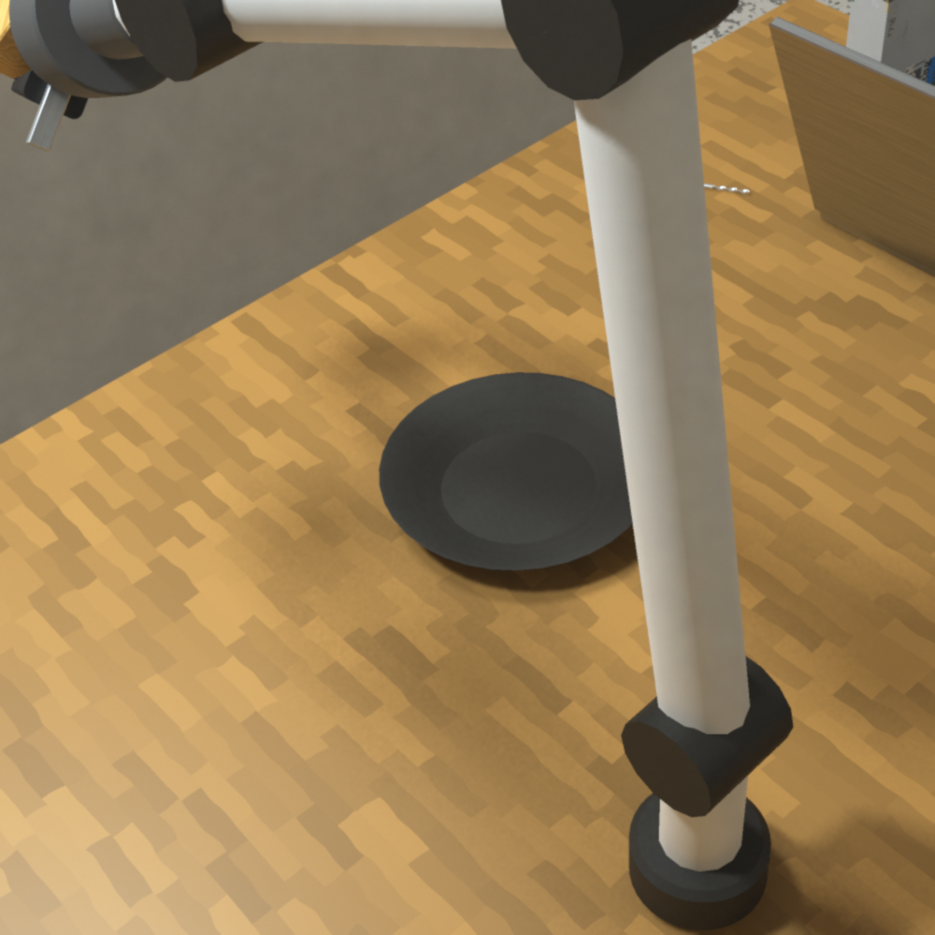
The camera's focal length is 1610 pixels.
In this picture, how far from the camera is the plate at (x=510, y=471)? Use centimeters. 102.5 cm
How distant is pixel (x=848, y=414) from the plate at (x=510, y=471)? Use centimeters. 22.5 cm
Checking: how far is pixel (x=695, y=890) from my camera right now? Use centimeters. 77.5 cm
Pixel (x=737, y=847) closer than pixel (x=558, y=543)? yes
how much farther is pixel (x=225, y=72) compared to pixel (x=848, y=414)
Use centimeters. 36.3 cm
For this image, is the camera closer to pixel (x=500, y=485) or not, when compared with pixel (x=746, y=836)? no
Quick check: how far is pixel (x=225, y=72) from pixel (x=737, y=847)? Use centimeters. 89.0 cm
